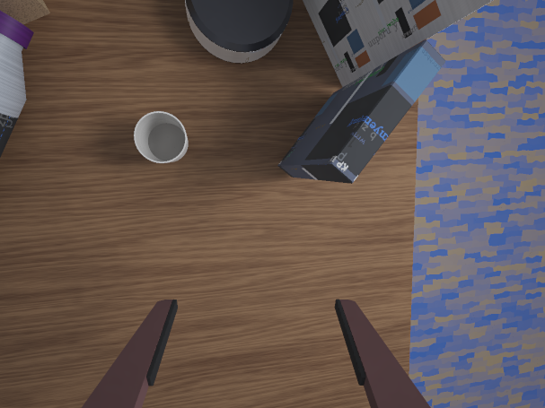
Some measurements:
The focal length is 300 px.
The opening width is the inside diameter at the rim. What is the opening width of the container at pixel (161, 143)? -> 4 cm
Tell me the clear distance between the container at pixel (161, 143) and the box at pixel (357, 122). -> 8 cm
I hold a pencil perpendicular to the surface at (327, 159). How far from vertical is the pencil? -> 90 deg
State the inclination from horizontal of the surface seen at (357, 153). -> 0 deg
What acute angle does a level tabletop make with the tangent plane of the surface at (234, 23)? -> 0 deg
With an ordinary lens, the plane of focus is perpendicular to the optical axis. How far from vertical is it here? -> 76 deg
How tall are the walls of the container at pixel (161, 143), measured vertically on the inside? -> 4 cm
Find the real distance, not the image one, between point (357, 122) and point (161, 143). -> 17 cm
